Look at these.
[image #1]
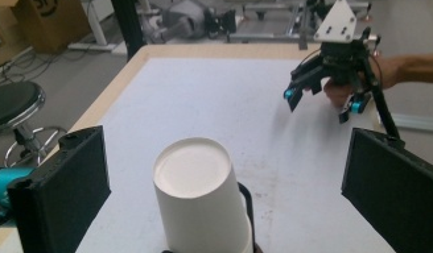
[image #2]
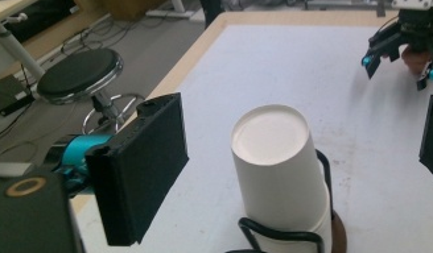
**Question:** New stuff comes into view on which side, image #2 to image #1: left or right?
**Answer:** right

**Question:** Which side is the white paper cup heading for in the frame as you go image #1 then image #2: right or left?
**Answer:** right

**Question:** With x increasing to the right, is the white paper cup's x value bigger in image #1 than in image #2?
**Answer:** no

